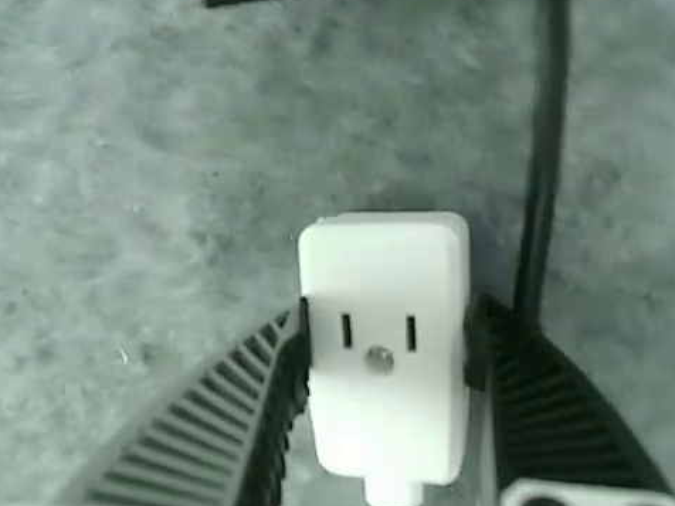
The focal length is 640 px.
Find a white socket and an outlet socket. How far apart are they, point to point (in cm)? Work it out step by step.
White socket: at (385, 288), depth ~ 10.9 cm
Outlet socket: at (385, 332), depth ~ 11.1 cm
Difference across the image ~ 0.8 cm
Depth difference = 11.1 - 10.9 = 0.2 cm
Straight-line distance = sqrt(difference across the image**2 + depth difference**2) = sqrt(0.8**2 + 0.2**2) = 0.8 cm
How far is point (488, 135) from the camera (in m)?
0.127
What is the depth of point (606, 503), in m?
0.075
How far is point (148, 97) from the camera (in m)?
0.135
